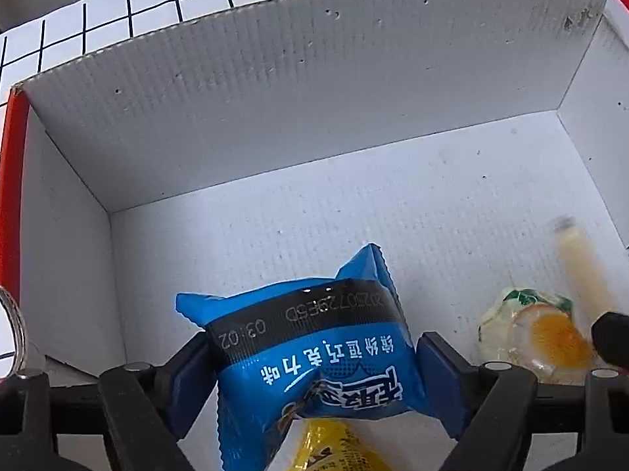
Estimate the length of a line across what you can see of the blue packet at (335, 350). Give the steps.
True span ≈ 5.0 cm
Edges: (218, 385), (407, 330)
Apparent span = √((407 − 218)² + (385 − 330)²) = 197 px
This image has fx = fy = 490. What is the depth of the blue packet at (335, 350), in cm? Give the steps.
Distance = focal length × true span ÷ apparent span = 490 × 5.0 ÷ 197 = 12.4 cm
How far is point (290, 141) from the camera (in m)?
0.22
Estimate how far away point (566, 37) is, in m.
0.20
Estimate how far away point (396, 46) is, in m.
0.19
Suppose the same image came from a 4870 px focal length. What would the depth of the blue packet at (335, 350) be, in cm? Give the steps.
Distance = focal length × true span ÷ apparent span = 4870 × 5.0 ÷ 197 = 123.6 cm
